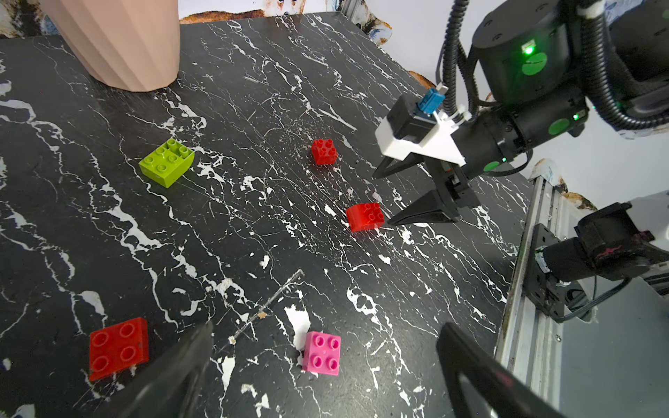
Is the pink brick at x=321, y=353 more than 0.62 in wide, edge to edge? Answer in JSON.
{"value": true}
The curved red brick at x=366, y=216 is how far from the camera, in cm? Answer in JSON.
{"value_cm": 31.6}
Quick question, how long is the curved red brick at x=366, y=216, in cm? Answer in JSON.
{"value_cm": 5.0}
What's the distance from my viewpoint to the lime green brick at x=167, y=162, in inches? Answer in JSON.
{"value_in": 10.4}
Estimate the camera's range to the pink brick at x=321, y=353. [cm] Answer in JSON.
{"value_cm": 22.8}
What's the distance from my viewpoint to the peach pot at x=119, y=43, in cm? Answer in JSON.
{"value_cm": 25.6}
